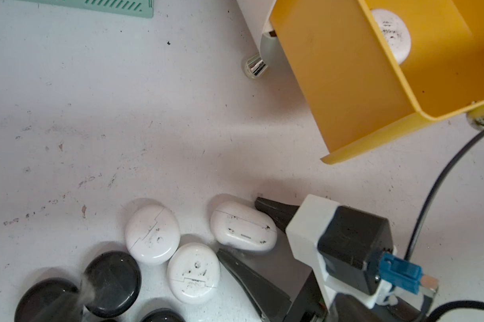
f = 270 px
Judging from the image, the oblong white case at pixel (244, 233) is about 0.066 meters long.
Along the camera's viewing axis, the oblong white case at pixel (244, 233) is 0.247 meters out.
